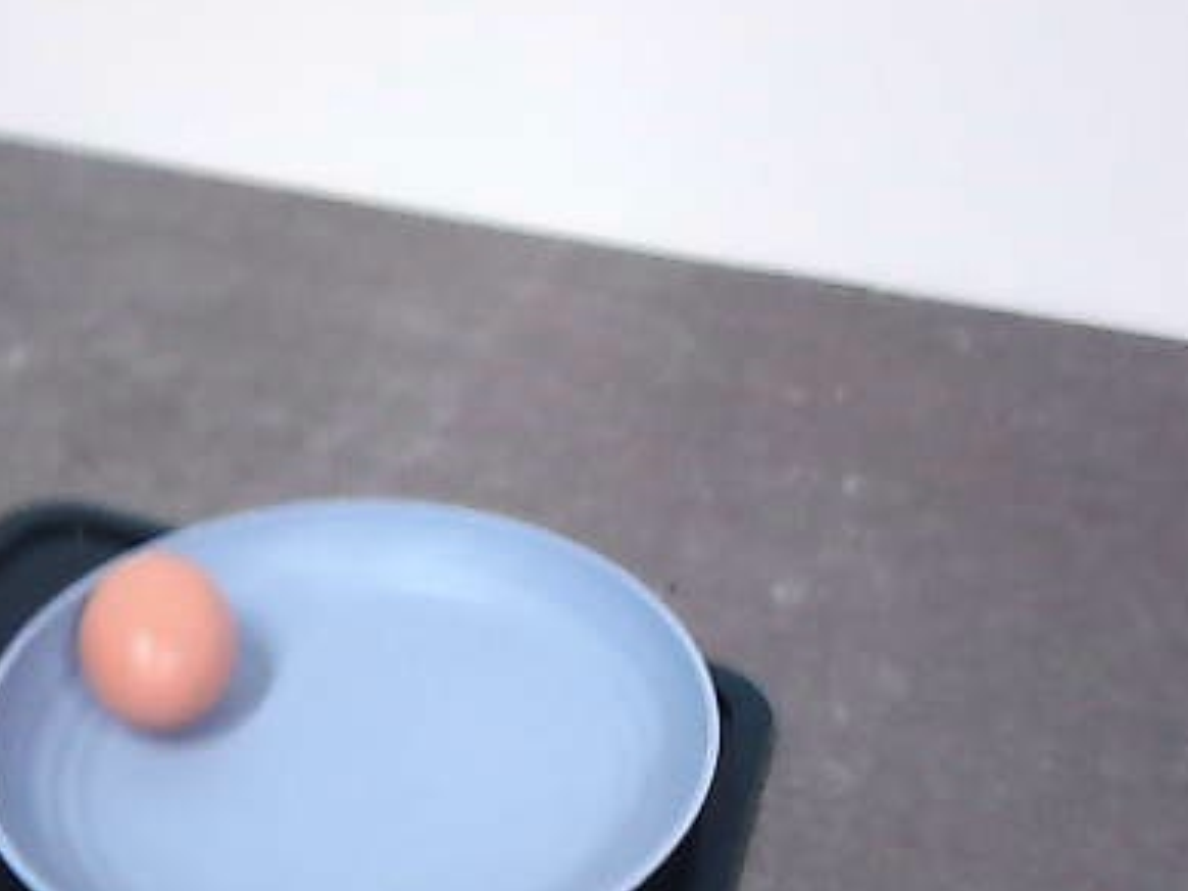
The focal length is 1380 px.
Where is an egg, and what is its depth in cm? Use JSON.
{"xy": [157, 629], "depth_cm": 37.8}
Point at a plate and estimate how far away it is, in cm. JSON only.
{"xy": [457, 745], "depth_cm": 40.0}
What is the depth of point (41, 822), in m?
0.359
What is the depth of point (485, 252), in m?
0.709
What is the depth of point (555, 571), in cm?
43.7
